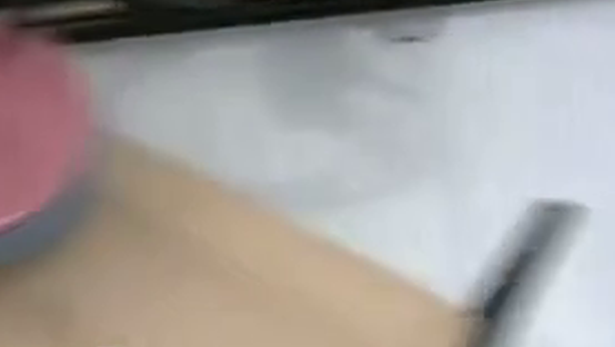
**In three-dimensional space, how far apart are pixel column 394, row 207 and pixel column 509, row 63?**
163 millimeters

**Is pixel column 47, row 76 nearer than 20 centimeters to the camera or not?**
no

